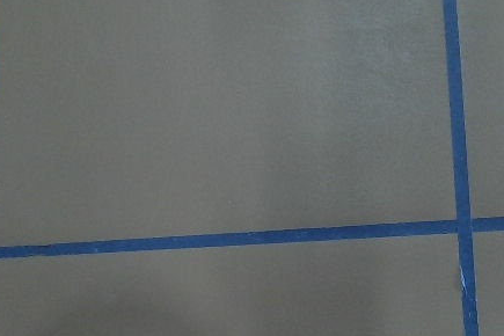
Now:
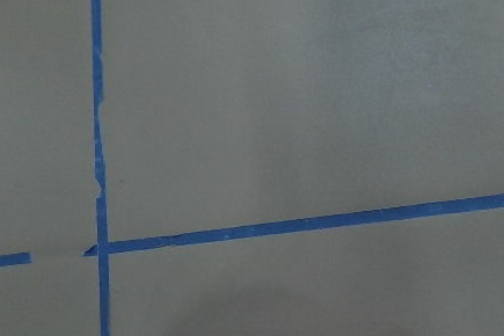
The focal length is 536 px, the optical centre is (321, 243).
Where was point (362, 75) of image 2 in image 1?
[241, 97]
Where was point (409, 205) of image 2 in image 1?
[276, 230]
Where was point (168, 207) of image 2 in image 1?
[41, 216]
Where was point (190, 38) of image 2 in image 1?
[78, 47]
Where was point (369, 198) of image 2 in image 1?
[238, 220]
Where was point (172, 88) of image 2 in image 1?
[55, 95]
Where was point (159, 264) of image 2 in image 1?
[27, 274]
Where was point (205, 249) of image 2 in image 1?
[74, 261]
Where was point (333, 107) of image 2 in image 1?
[211, 126]
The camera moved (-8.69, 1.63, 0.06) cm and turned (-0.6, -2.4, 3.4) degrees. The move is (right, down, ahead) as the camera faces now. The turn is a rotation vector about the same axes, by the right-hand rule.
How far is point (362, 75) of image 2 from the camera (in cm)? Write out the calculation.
Match in image 1: (241, 97)
Lens distortion: small
Without the rotation = (241, 97) rotated by (0.6, 2.4, -3.4) degrees = (255, 96)
Shift in x = 255 - 362 = -107 px
Pixels from centre = 255 - 321 = -66 px
Depth = (focal length * move right - pixels from centre * move ahead) / shift = (536 * (-8.69) - (-66) * 0.06) / (-107) = (-4657.84 - (-3.96)) / (-107) = -4653.88 / (-107) = 43.5 cm
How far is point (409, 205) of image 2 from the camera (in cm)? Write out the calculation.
Match in image 1: (276, 230)
Lens distortion: small
Without the rotation = (276, 230) rotated by (0.6, 2.4, -3.4) degrees = (298, 226)
Shift in x = 298 - 409 = -111 px
Pixels from centre = 298 - 321 = -23 px
Depth = (focal length * move right - pixels from centre * move ahead) / shift = (536 * (-8.69) - (-23) * 0.06) / (-111) = (-4657.84 - (-1.38)) / (-111) = -4656.46 / (-111) = 42.0 cm
